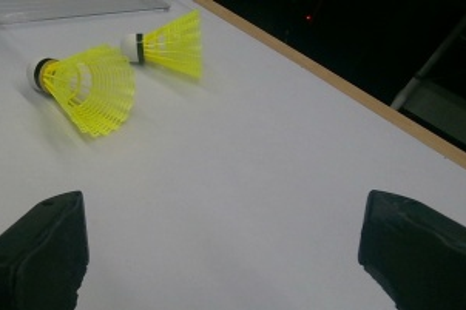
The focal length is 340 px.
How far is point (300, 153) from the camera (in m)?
0.30
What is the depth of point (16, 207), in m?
0.19
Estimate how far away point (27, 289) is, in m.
0.06
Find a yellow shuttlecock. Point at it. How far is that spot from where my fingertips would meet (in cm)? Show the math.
Where the fingertips would meet: pixel (220, 210), depth ~ 11.2 cm
Yellow shuttlecock: pixel (88, 80), depth ~ 23.8 cm
Forward = object depth - fingertip depth = 23.8 - 11.2 = 12.6 cm
Right of the fingertips ~ -8.3 cm
Down from the fingertips ~ -8.3 cm
Total distance = sqrt(forward**2 + right**2 + down**2) = sqrt(12.6**2 + (-8.3)**2 + (-8.3)**2) = 17.2 cm
